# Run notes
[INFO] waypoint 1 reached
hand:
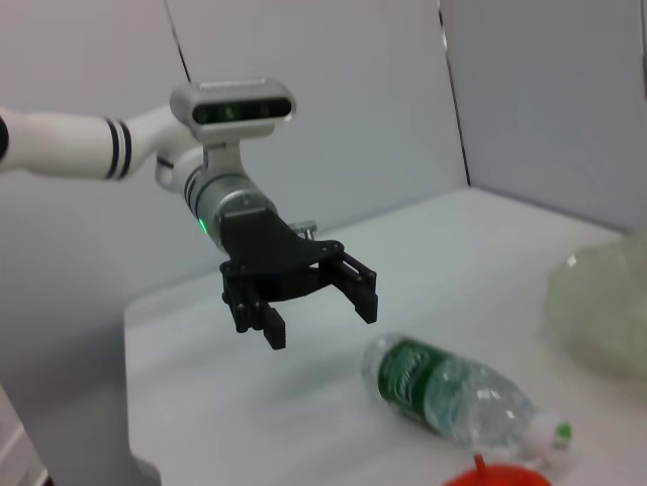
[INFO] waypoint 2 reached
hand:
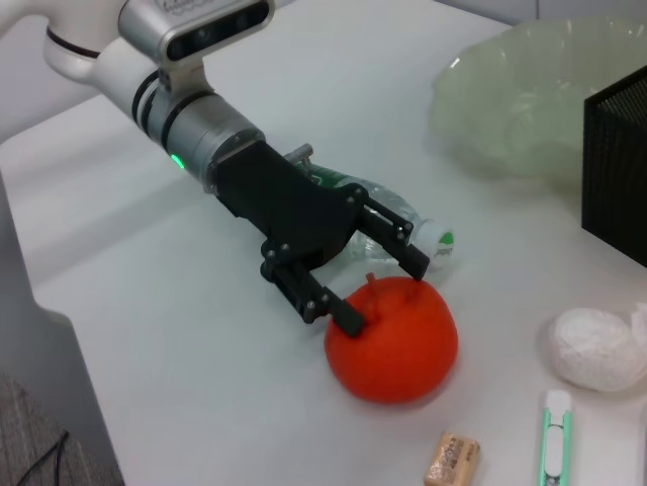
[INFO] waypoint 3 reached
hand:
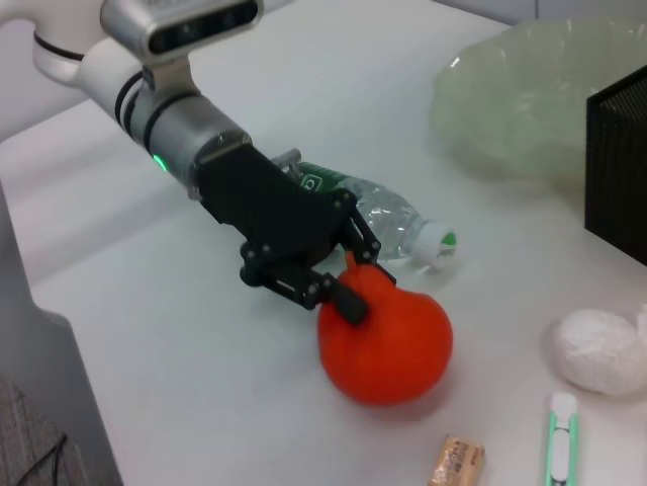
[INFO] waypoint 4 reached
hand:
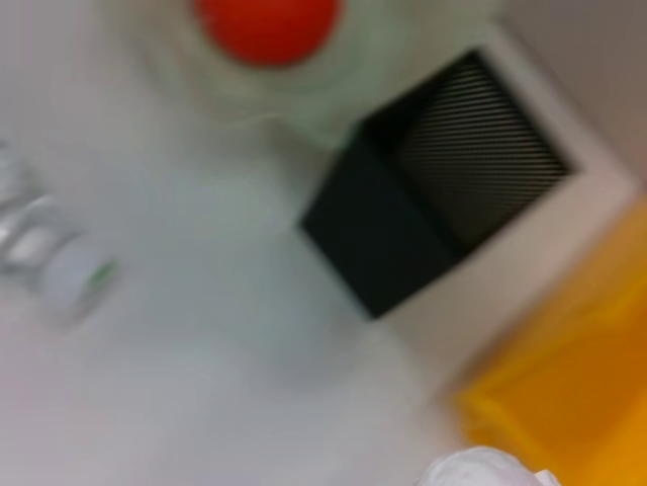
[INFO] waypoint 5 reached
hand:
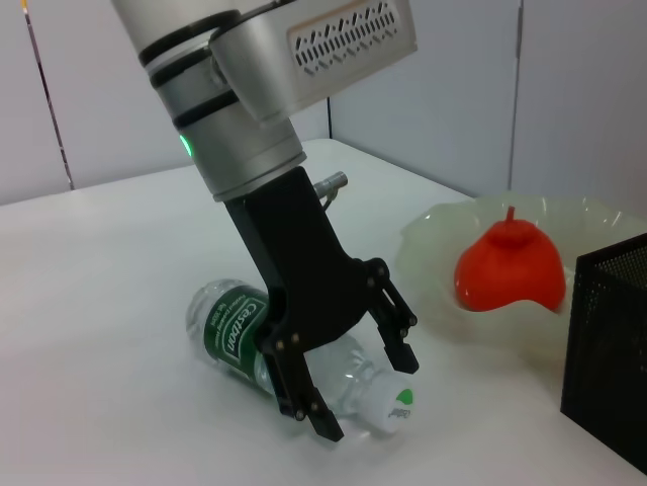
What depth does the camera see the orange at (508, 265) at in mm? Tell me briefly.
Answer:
Maybe 476 millimeters.
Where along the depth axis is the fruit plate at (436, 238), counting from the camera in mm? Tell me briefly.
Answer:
Close to 545 millimeters.
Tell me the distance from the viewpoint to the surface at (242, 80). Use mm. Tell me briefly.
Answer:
Maybe 261 millimeters.
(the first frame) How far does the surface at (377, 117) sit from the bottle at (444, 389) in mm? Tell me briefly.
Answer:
approx 607 millimeters
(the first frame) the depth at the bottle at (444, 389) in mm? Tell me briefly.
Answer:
460 millimeters.
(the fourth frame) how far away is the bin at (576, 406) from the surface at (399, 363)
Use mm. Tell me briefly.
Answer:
Somewhere around 108 millimeters.
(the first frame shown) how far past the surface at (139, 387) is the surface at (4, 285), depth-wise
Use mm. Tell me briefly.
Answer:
Depth difference is 181 millimeters.
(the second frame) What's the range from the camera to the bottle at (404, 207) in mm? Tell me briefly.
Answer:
I'd say 470 millimeters.
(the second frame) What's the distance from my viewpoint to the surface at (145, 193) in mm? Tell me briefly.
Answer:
That's 662 millimeters.
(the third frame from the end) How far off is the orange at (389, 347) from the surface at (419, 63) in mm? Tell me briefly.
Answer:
That's roughly 482 millimeters.
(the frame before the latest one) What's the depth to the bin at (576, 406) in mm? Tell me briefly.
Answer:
Roughly 353 millimeters.
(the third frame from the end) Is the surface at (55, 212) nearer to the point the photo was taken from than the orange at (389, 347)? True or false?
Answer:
False
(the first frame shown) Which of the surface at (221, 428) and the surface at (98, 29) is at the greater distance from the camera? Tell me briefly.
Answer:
My answer is the surface at (98, 29).
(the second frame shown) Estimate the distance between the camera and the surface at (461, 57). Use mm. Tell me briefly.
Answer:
588 millimeters from the camera.
